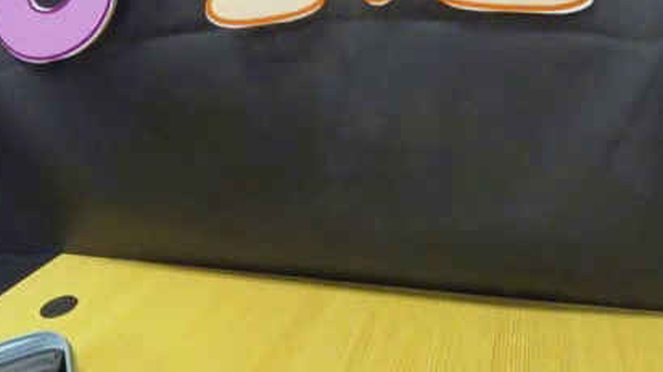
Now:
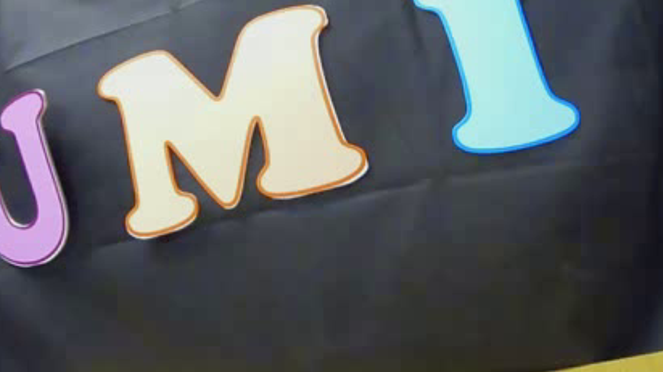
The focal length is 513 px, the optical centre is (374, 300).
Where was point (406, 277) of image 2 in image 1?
[604, 158]
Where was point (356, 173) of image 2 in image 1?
[575, 3]
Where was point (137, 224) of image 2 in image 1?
[224, 8]
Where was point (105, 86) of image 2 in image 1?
out of view
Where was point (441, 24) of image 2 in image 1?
out of view
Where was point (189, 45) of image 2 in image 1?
out of view
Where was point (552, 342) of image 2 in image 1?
out of view
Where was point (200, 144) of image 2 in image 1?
out of view
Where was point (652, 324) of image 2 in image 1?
out of view
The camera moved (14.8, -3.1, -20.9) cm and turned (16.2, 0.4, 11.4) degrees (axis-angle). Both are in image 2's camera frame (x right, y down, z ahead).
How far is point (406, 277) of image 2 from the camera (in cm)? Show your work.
In image 1: (604, 158)
Lens distortion: too large to triangulate
Depth ≈ 67.3 cm
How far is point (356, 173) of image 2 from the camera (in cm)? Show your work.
In image 1: (575, 3)
Lens distortion: too large to triangulate
Depth ≈ 64.7 cm
